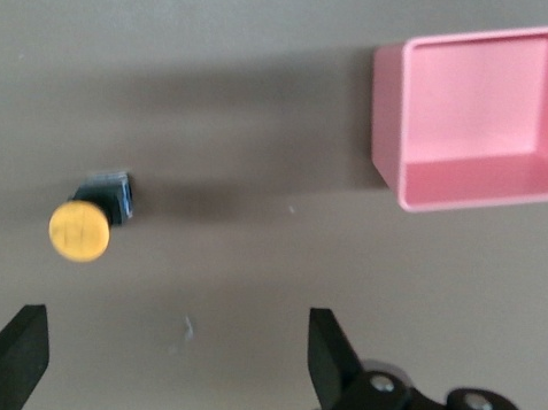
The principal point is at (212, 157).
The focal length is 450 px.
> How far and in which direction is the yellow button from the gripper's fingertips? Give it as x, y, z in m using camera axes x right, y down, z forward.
(-0.072, -0.017, 0.115)
